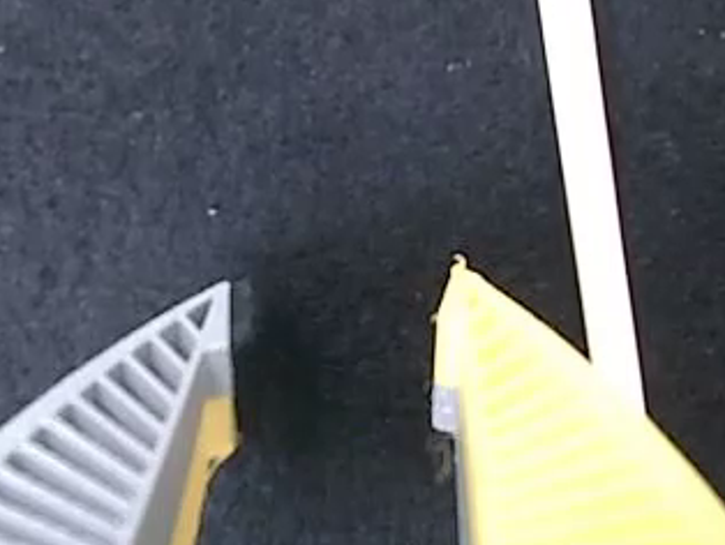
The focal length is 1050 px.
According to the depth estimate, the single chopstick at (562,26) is 11.6 centimetres from the camera.
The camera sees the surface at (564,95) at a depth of 11.8 centimetres.
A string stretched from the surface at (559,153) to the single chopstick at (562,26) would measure 1.4 centimetres.
